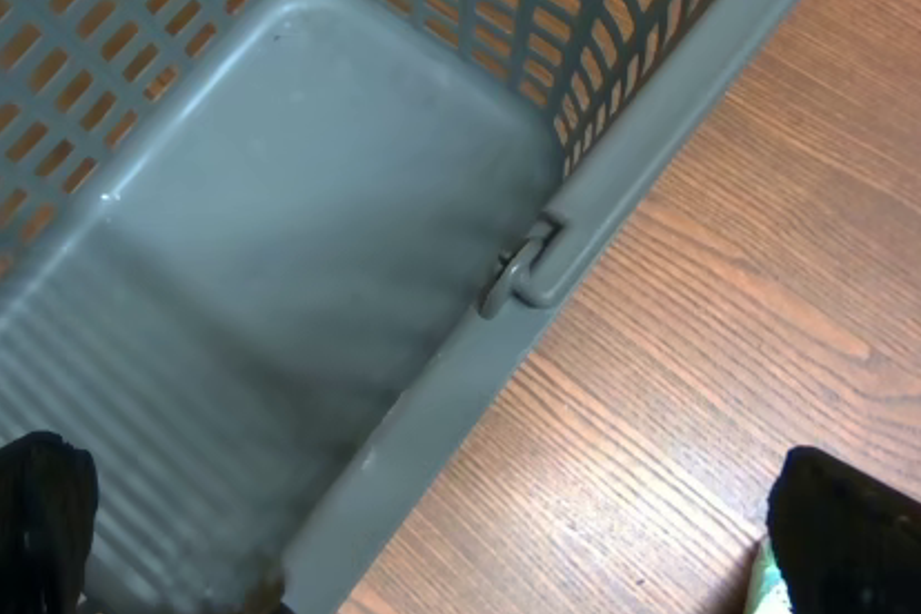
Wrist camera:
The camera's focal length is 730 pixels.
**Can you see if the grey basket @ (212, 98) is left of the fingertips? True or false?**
true

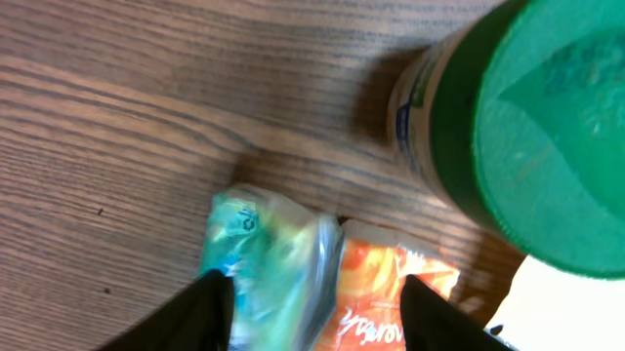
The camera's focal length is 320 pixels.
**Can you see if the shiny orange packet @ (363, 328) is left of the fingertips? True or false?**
false

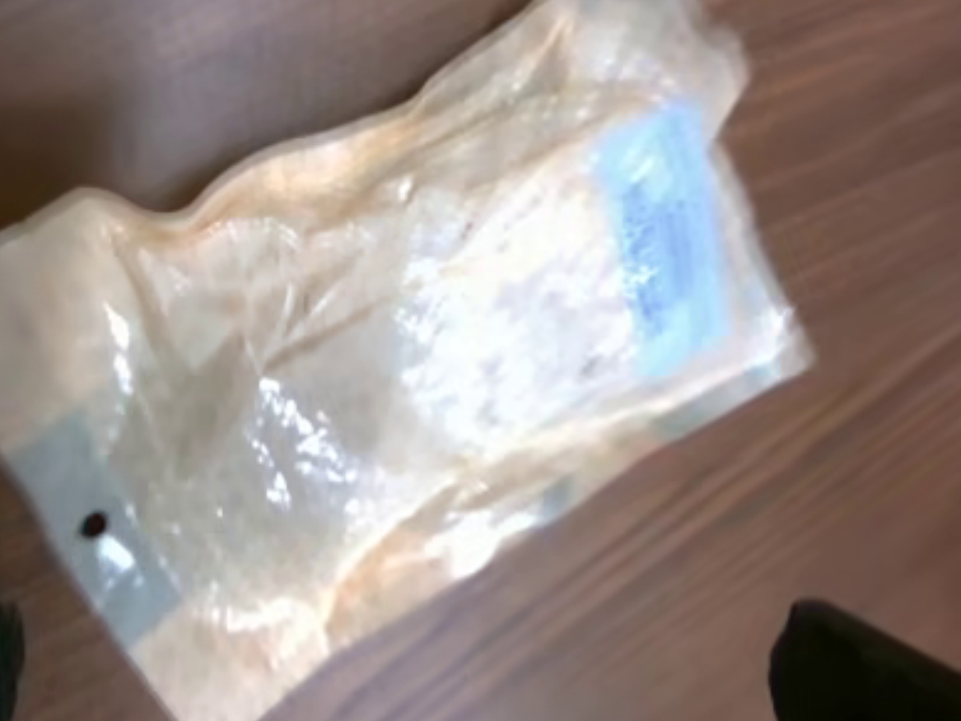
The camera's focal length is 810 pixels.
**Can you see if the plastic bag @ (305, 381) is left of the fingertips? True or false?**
true

